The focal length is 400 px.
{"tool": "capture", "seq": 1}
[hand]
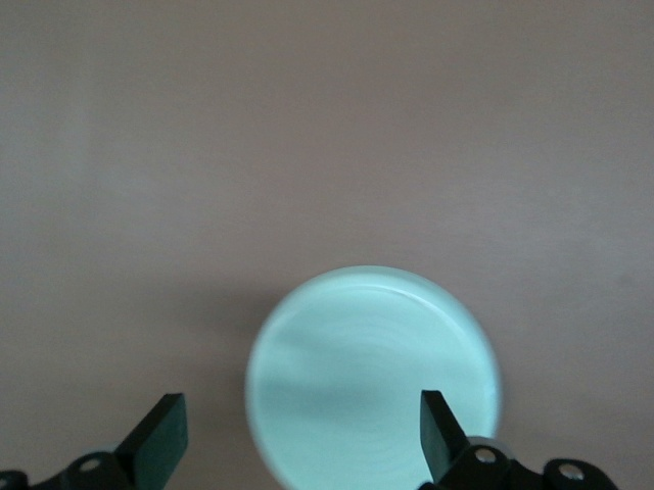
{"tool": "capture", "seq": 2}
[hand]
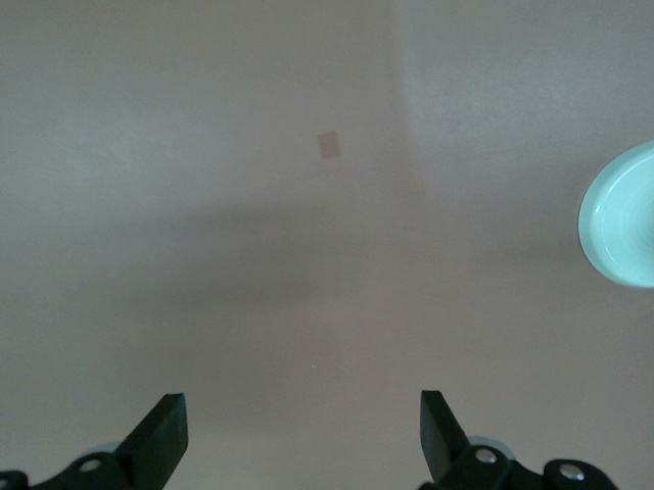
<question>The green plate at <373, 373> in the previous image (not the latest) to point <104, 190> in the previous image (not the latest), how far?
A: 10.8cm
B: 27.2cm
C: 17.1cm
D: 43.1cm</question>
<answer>B</answer>
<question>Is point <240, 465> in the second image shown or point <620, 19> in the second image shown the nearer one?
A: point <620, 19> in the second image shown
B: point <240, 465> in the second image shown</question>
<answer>A</answer>
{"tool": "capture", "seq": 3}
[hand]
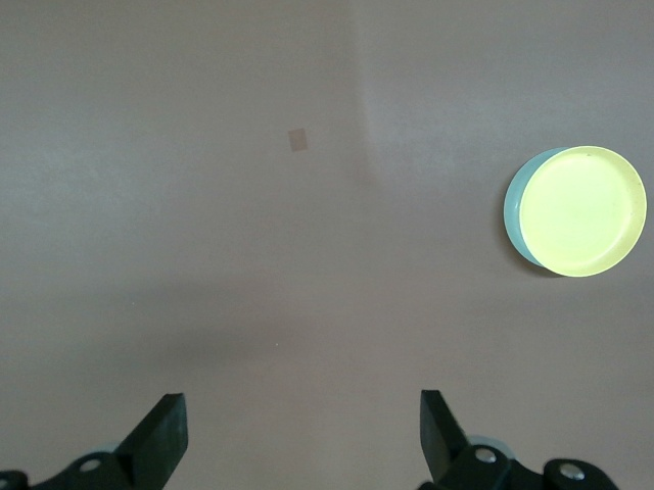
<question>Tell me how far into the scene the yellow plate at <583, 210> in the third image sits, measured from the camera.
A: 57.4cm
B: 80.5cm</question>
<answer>A</answer>
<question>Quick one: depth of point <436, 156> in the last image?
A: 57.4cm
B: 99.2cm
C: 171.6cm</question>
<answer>A</answer>
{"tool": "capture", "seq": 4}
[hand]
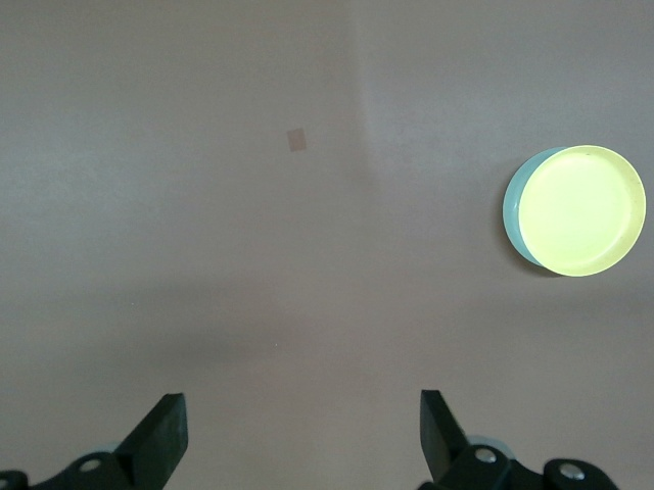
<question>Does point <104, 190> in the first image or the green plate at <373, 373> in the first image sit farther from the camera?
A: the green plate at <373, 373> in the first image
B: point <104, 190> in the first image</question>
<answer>B</answer>
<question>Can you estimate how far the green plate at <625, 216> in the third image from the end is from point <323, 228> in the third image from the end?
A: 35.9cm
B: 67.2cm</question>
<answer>A</answer>
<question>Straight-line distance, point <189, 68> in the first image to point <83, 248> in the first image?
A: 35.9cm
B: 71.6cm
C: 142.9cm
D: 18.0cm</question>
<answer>D</answer>
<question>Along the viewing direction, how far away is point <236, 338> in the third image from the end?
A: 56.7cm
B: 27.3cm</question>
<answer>A</answer>
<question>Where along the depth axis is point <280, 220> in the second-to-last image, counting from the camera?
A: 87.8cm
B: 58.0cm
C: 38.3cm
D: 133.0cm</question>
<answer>B</answer>
